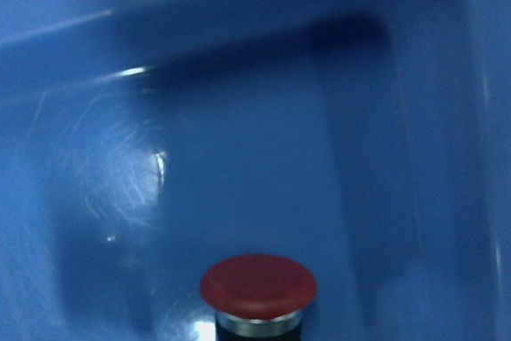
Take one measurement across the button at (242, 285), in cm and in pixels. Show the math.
True size ≈ 4.1 cm
Endpoints: (201, 283), (316, 289)
Size in the image = √((316 − 201)² + (289 − 283)²) = 115 px
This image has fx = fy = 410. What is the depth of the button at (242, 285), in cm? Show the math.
Distance from the camera = focal length × true size ÷ size in the image = 410 × 4.1 ÷ 115 = 14.6 cm
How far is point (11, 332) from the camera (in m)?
0.18
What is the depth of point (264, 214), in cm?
16.7
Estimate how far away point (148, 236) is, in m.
0.17
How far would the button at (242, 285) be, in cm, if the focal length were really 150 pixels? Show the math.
Distance from the camera = focal length × true size ÷ size in the image = 150 × 4.1 ÷ 115 = 5.3 cm
